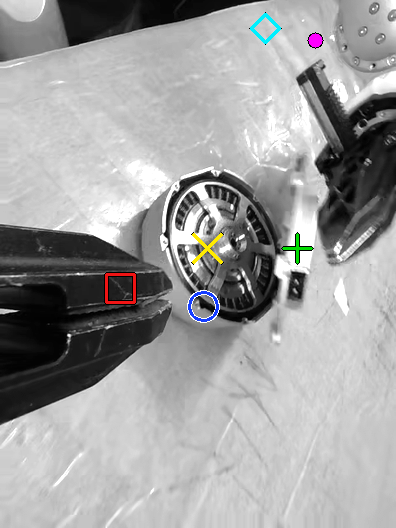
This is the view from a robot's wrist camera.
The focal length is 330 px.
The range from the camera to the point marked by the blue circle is 16.9 centimeters.
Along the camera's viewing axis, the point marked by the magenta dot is 44.6 centimeters out.
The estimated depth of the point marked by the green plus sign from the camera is 14.8 centimeters.
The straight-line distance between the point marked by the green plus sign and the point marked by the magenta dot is 43.8 centimeters.
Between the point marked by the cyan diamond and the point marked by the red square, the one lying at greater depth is the point marked by the cyan diamond.
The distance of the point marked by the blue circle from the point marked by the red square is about 10.1 centimeters.
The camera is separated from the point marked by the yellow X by 17.9 centimeters.
